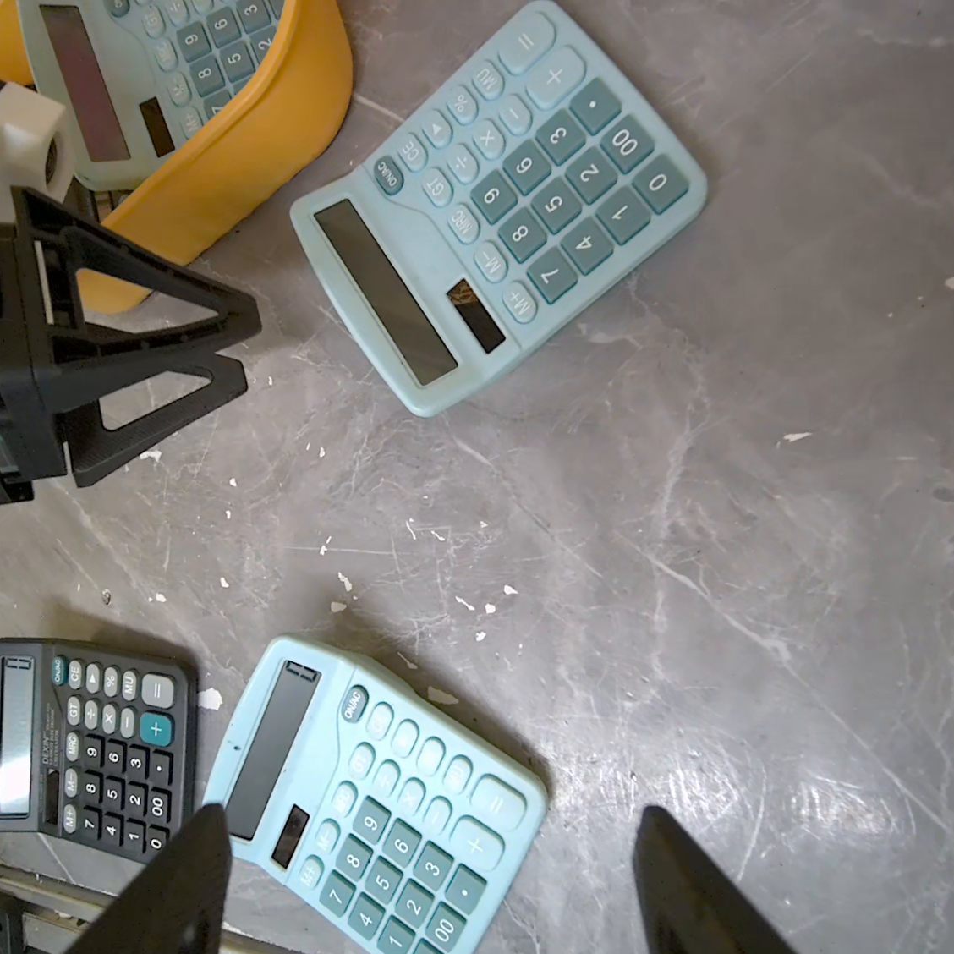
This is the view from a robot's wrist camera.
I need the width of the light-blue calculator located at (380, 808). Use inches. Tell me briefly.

Roughly 5.9in.

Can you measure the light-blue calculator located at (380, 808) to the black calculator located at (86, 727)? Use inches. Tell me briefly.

Roughly 8.4in.

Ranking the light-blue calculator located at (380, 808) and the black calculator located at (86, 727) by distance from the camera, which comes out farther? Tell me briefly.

Probably the black calculator.

